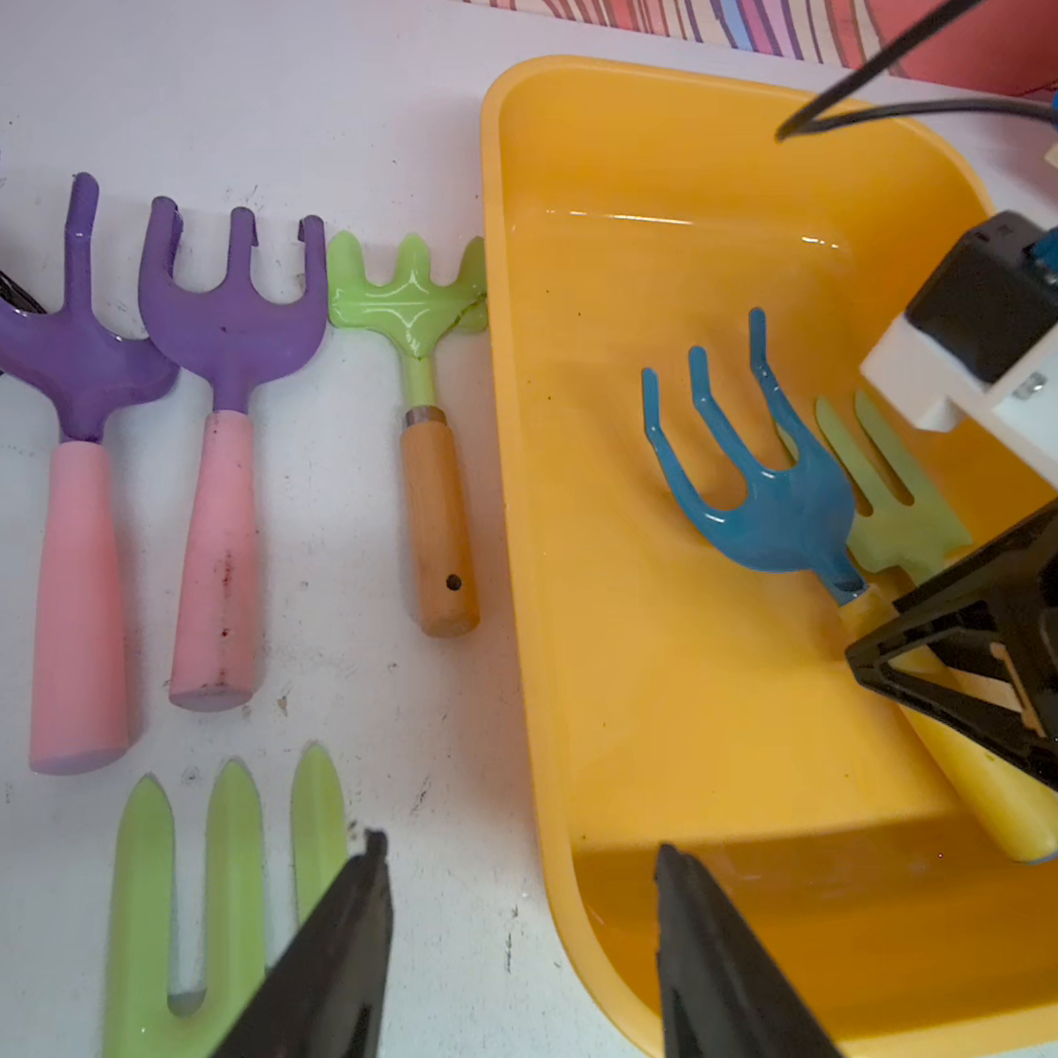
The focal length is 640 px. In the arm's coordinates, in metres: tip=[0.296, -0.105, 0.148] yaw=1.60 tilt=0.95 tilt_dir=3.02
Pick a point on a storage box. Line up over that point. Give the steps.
Storage box: at (692, 717)
Going straight down, the gripper lands at: (438, 883)
Offset right in the picture ≈ 0.096 m
Offset up in the picture ≈ 0.053 m
Picture right, in the arm's axes = (cos(yaw), sin(yaw)) = (cos(1.60), sin(1.60)) = (-0.029, 1.000)
Picture up, in the arm's axes = (-sin(yaw), cos(yaw)) = (-1.000, -0.029)
Move = offset right × picture right + offset up × picture up = 0.096 × (-0.029, 1.000) + 0.053 × (-1.000, -0.029) = (-0.056, 0.094) m
Target = tip + move = (0.296, -0.105) + (-0.056, 0.094) = (0.240, -0.011) m
Distance to move = √((-0.056)² + 0.094²) = 0.109 m
Lined up already (within 0.02 m)? 0.109 ≥ 0.02, so no
